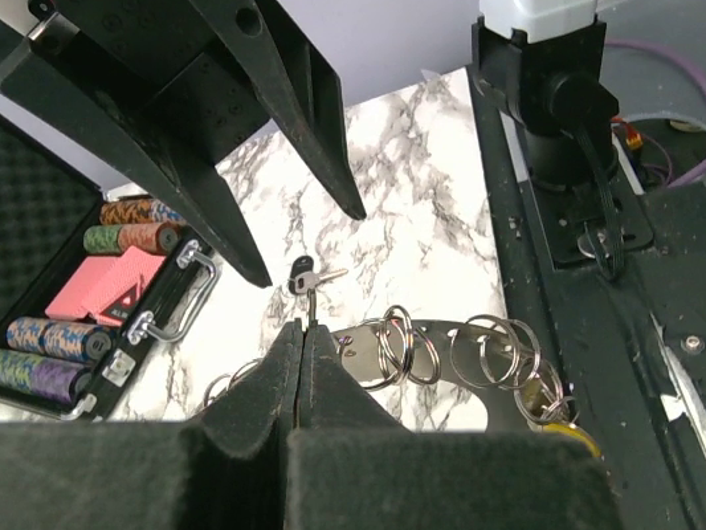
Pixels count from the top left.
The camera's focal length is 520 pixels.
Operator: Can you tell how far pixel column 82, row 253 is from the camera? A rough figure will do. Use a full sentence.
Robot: In camera coordinates, pixel column 82, row 253 has a depth of 0.66 meters.
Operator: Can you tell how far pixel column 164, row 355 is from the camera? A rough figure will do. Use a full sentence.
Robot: In camera coordinates, pixel column 164, row 355 has a depth of 0.50 meters.
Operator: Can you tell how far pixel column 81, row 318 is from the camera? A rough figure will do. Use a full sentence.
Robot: In camera coordinates, pixel column 81, row 318 has a depth of 0.56 meters.
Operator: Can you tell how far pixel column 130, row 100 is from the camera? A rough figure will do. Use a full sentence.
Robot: In camera coordinates, pixel column 130, row 100 has a depth of 0.20 meters.
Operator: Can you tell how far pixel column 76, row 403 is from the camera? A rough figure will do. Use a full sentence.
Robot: In camera coordinates, pixel column 76, row 403 has a depth of 0.45 meters.
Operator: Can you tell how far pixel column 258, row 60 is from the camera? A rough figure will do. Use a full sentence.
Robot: In camera coordinates, pixel column 258, row 60 has a depth of 0.18 meters.
